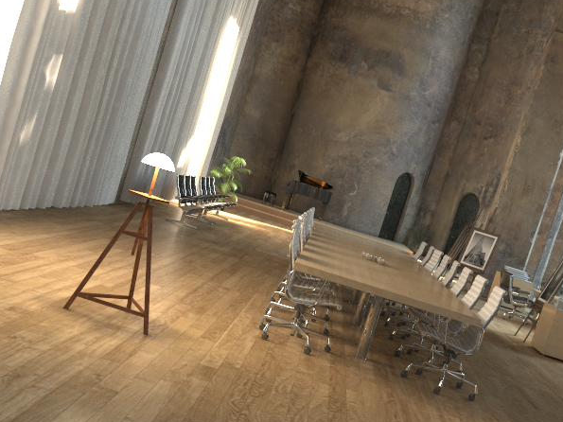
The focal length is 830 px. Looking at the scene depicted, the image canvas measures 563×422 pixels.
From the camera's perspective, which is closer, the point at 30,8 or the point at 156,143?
the point at 30,8

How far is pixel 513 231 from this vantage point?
1957 cm

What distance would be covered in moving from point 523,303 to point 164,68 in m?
7.94

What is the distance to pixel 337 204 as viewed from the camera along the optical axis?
26.3 meters

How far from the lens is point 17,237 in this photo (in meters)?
8.61

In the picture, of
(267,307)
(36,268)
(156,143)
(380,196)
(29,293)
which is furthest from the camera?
(380,196)

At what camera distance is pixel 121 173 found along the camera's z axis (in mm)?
14141

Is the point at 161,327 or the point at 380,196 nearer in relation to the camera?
the point at 161,327

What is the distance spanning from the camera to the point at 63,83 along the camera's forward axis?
10.3m

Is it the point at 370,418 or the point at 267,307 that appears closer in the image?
the point at 370,418

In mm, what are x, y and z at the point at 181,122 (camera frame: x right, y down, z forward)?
(-2057, -1815, 17600)

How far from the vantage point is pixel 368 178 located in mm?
26242

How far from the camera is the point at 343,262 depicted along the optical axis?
8.07 meters

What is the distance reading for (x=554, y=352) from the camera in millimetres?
11812

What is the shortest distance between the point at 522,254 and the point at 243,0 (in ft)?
29.6

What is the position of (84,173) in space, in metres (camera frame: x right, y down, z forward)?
(-2.76, -0.51, 12.06)

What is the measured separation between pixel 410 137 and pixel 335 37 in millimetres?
3984

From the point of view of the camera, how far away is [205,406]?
4802mm

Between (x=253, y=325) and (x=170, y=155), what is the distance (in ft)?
33.3

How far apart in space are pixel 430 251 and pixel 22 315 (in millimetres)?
8032

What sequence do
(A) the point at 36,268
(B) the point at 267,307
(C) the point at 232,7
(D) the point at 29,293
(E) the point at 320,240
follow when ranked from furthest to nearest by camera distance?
(C) the point at 232,7 > (E) the point at 320,240 > (B) the point at 267,307 > (A) the point at 36,268 > (D) the point at 29,293

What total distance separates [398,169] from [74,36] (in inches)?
694

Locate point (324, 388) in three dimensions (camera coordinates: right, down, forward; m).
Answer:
(0.31, 1.31, 6.05)
